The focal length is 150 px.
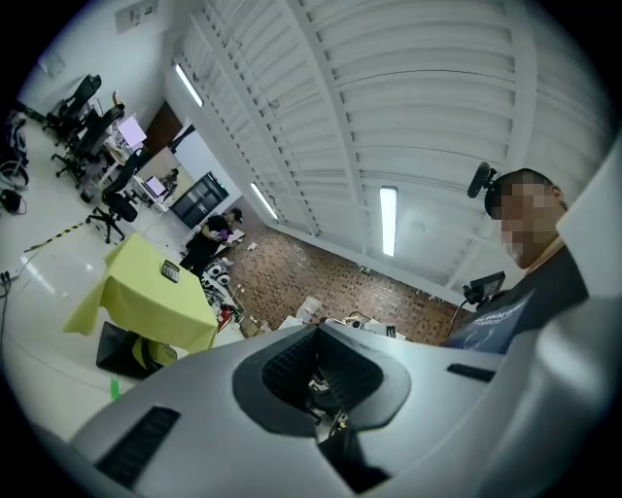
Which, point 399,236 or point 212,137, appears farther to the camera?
point 212,137

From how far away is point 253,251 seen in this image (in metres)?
4.538

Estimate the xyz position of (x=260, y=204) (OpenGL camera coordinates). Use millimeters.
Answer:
(-1725, 1470, -4466)

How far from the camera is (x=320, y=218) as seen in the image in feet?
11.345

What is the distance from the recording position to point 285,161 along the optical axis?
256.1 centimetres

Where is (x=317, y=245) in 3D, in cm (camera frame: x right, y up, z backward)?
(6.6, 12.1, -367.0)

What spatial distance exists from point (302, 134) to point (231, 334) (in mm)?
3315

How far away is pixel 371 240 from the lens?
2.839 meters

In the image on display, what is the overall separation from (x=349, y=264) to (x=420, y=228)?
1744mm

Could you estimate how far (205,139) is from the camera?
9.357 feet

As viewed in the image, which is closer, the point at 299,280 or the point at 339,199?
the point at 339,199

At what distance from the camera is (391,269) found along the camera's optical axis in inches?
103.50

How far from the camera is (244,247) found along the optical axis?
15.888ft

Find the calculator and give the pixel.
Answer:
[171, 272]

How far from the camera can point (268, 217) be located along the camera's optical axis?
4.893 meters

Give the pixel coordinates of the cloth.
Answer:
(146,302)

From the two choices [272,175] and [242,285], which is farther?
[242,285]

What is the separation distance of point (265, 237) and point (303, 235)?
1457mm

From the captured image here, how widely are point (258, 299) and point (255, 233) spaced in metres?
2.643
